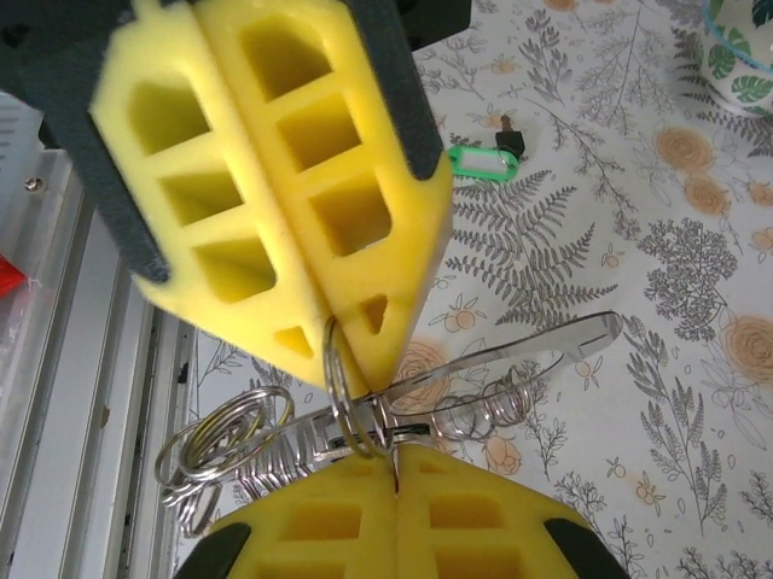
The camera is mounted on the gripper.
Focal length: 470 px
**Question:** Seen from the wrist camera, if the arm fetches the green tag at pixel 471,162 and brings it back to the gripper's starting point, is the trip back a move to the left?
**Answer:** Yes

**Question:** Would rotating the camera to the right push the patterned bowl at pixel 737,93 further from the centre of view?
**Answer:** No

